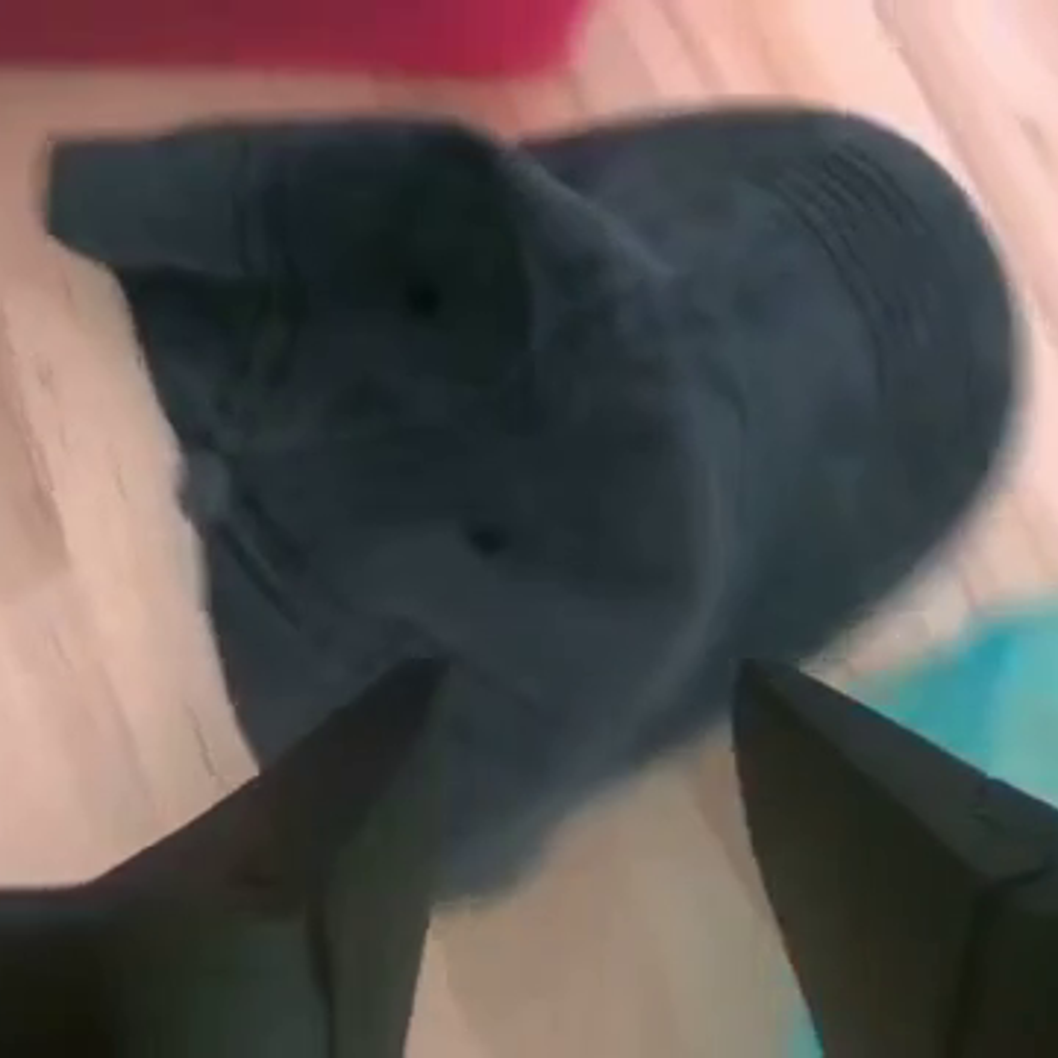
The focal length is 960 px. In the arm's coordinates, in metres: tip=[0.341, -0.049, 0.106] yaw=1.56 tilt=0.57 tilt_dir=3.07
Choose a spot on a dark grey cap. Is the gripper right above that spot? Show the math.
Dark grey cap: at (548, 442)
Where the gripper would land: (554, 711)
Offset right in the image ≈ 0.000 m
Offset up in the image ≈ 0.055 m
Image right, in the arm's axes = (cos(yaw), sin(yaw)) = (cos(1.56), sin(1.56)) = (0.011, 1.000)
Image up, in the arm's axes = (-sin(yaw), cos(yaw)) = (-1.000, 0.011)
Move = offset right × image right + offset up × image up = 0.000 × (0.011, 1.000) + 0.055 × (-1.000, 0.011) = (-0.055, 0.001) m
New position = tip + move = (0.341, -0.049) + (-0.055, 0.001) = (0.286, -0.048) m
Distance to move = √((-0.055)² + 0.001²) = 0.055 m
Lined up (within 0.02 m)? 0.055 ≥ 0.02, so no
